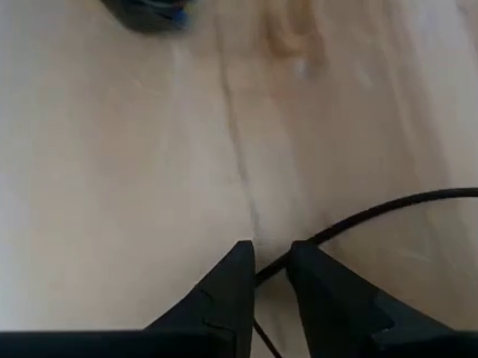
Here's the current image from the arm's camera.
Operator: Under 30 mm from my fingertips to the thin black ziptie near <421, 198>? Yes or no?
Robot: No
